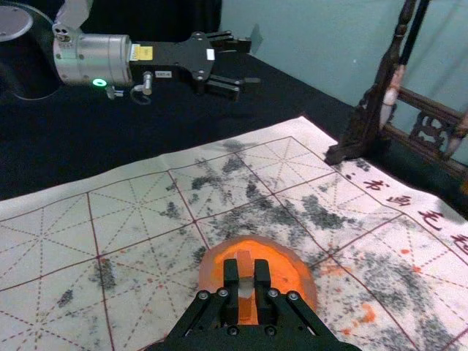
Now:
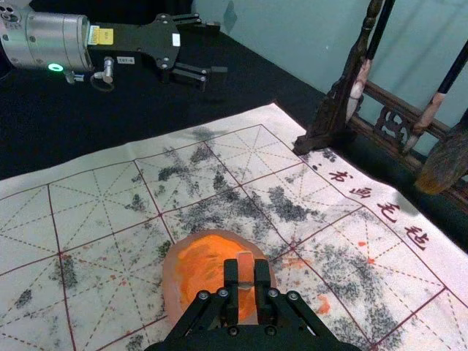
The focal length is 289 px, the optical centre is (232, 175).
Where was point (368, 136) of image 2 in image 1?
[404, 143]
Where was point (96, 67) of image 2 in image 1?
[135, 82]
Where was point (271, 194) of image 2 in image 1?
[305, 202]
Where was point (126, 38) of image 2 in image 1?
[165, 54]
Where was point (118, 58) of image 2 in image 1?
[156, 72]
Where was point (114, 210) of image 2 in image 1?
[150, 217]
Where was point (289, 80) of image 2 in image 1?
[317, 95]
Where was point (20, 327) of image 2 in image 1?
[62, 325]
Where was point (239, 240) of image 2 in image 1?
[274, 246]
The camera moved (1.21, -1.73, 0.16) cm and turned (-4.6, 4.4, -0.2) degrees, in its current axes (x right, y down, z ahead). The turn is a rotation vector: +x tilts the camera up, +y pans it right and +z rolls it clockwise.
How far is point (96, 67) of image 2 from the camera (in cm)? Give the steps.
Same point in image 1: (135, 82)
Lens distortion: small
Without the rotation = (135, 82) rotated by (4.6, -4.4, 0.2) degrees = (107, 52)
Shift in y = 52 - 67 = -15 px
Pixels from centre = 52 - 175 = -123 px
Depth = (focal length * move down - pixels from centre * move ahead) / shift = (289 * (-1.73) - (-123) * 0.16) / (-15) = (-499.97 - (-19.68)) / (-15) = -480.29 / (-15) = 32.0 cm
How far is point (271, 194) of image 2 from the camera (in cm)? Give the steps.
Same point in image 1: (305, 202)
Lens distortion: small
Without the rotation = (305, 202) rotated by (4.6, -4.4, 0.2) degrees = (281, 179)
Shift in y = 179 - 194 = -15 px
Pixels from centre = 179 - 175 = 4 px
Depth = (focal length * move down - pixels from centre * move ahead) / shift = (289 * (-1.73) - 4 * 0.16) / (-15) = (-499.97 - 0.64) / (-15) = -500.61 / (-15) = 33.4 cm
